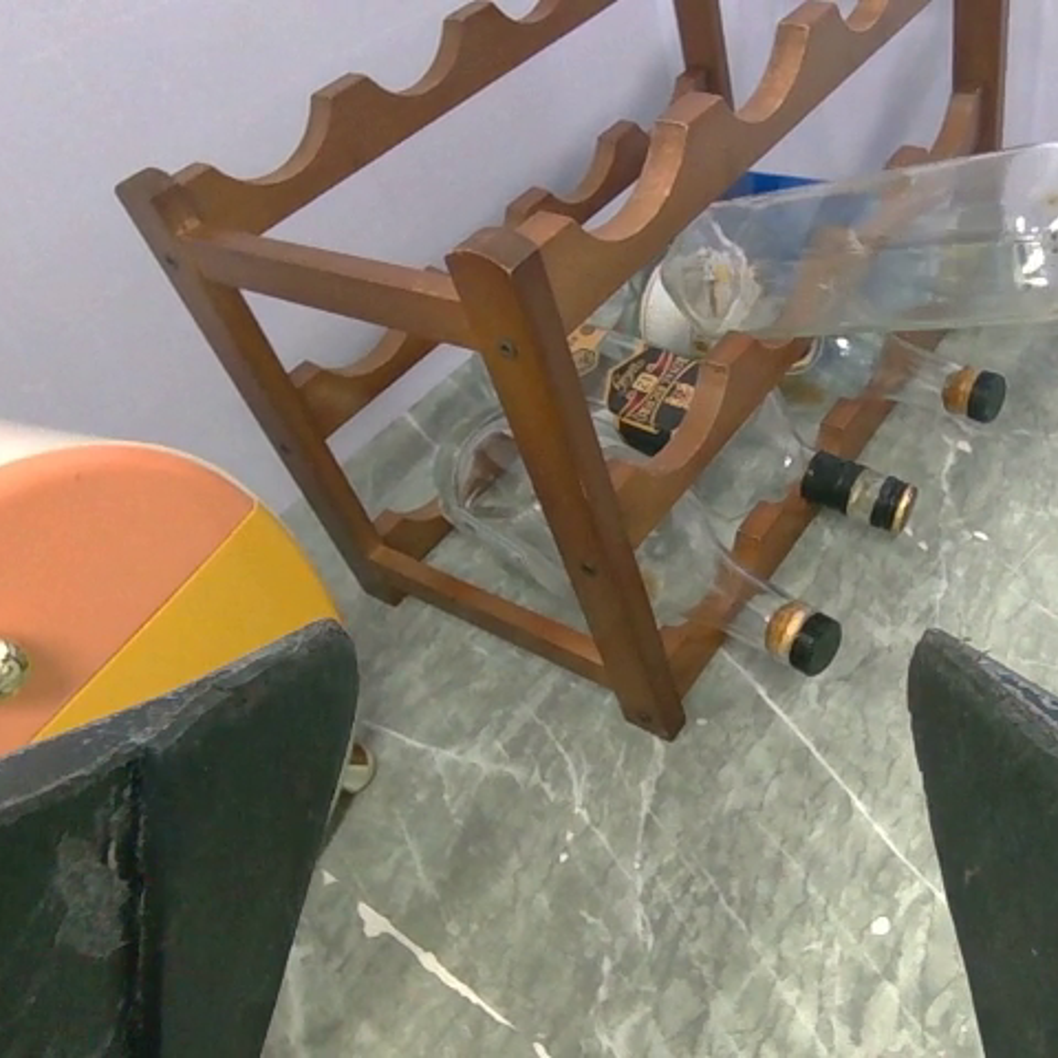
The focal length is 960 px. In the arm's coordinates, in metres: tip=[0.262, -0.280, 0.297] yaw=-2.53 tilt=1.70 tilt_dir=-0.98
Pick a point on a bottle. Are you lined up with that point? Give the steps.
Bottle: at (997, 236)
Spot straight below the gripper: below the image
Error right in the image: about 0.112 m
Error up in the image: about 0.224 m
Image right, in the arm's axes = (cos(yaw), sin(yaw)) = (cos(-2.53), sin(-2.53)) = (-0.819, -0.574)
Image up, in the arm's axes = (-sin(yaw), cos(yaw)) = (0.574, -0.819)
Move = error right * image right + error up * image up = 0.112 * (-0.819, -0.574) + 0.224 * (0.574, -0.819) = (0.037, -0.248) m
New position = tip + move = (0.262, -0.280) + (0.037, -0.248) = (0.299, -0.528) m
Length of the move = sqrt(0.037^2 + (-0.248)^2) = 0.251 m
Lined up (within 0.02 m)? 0.251 >= 0.02, so no
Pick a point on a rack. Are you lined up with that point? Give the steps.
Rack: at (530, 274)
Spot straight below the gripper: below the image
Error right in the image: about -0.044 m
Error up in the image: about 0.174 m
Image right, in the arm's axes = (cos(yaw), sin(yaw)) = (cos(-2.53), sin(-2.53)) = (-0.819, -0.574)
Image up, in the arm's axes = (-sin(yaw), cos(yaw)) = (0.574, -0.819)
Move = error right * image right + error up * image up = -0.044 * (-0.819, -0.574) + 0.174 * (0.574, -0.819) = (0.136, -0.117) m
New position = tip + move = (0.262, -0.280) + (0.136, -0.117) = (0.398, -0.397) m
Length of the move = sqrt(0.136^2 + (-0.117)^2) = 0.179 m
Lined up (within 0.02 m)? 0.179 >= 0.02, so no
